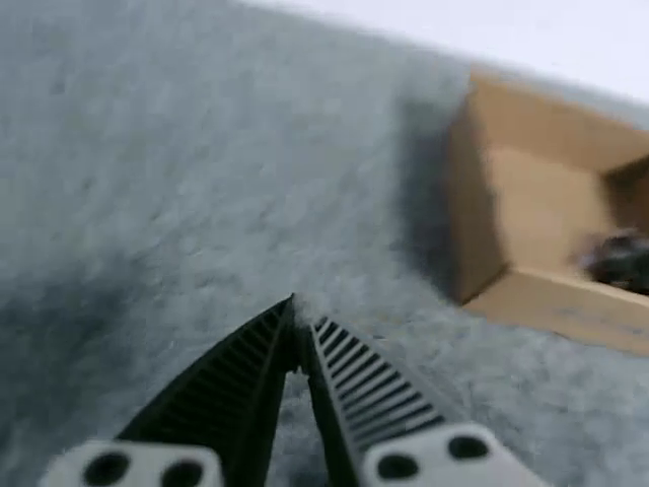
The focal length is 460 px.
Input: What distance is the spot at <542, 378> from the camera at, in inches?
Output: 10 inches
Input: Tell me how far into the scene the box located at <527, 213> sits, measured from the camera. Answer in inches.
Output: 12 inches
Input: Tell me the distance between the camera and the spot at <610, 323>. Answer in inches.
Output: 9 inches
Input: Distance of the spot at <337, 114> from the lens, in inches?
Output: 13 inches
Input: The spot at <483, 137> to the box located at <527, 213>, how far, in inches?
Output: 3 inches
